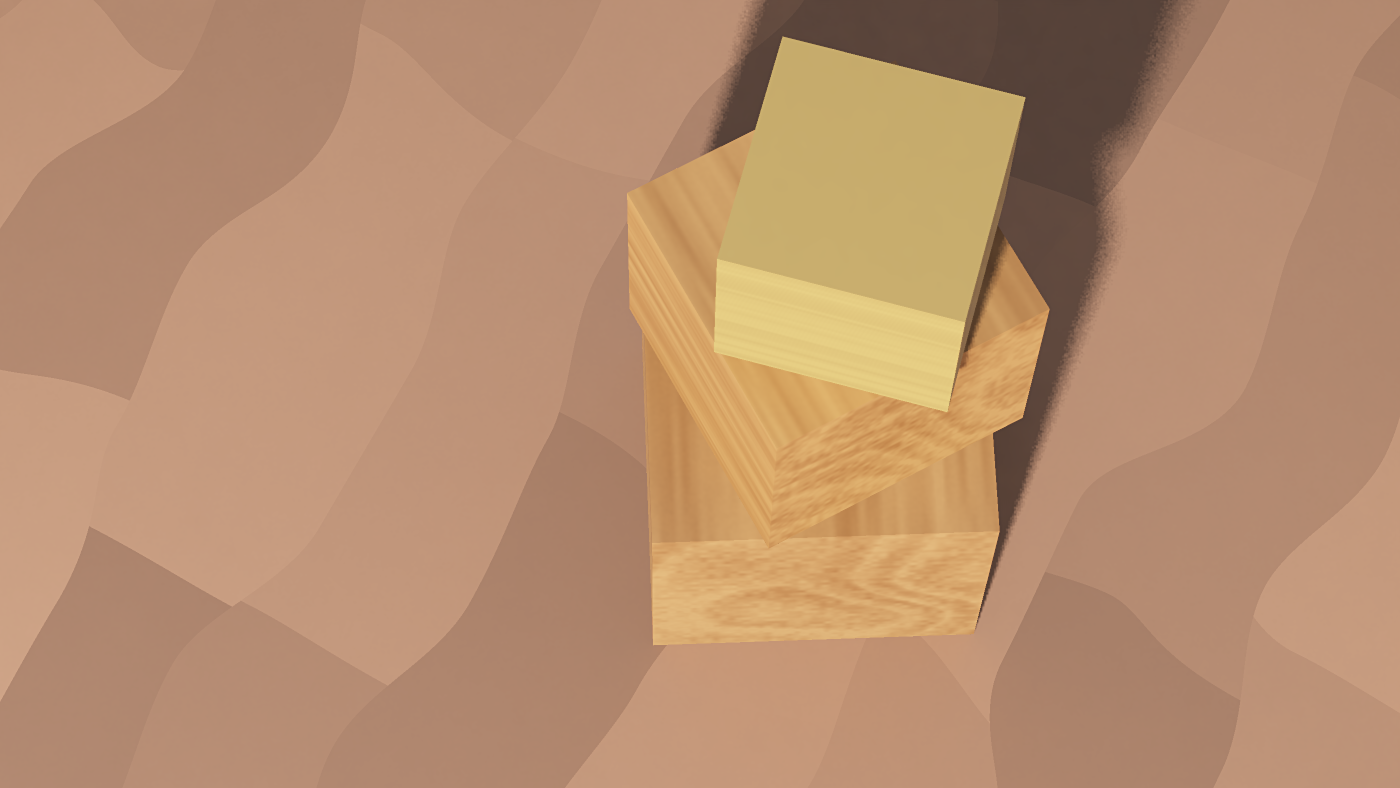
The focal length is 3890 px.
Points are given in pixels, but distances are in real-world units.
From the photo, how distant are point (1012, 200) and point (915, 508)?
79mm

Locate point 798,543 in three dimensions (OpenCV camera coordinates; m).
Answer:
(0.013, 0.019, 0.499)

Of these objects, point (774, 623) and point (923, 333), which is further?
point (774, 623)

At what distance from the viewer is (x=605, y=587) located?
541mm

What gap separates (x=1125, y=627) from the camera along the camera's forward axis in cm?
54.0

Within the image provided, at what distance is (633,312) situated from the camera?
0.506 meters

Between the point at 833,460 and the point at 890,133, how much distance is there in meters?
0.051

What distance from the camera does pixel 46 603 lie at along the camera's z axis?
53.9 cm

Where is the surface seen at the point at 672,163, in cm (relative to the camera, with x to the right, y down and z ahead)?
(-0.4, -3.3, 56.4)

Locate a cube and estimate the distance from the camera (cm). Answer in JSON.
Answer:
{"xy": [864, 223], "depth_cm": 44.0}

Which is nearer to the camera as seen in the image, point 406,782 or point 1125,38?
point 406,782

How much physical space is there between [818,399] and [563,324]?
98 millimetres

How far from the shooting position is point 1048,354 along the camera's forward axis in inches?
21.80

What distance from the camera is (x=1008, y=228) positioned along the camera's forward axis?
0.561m

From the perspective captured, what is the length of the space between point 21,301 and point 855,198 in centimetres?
16.2

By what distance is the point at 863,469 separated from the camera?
0.487m

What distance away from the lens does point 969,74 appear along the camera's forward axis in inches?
22.41

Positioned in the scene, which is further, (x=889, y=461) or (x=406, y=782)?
(x=406, y=782)
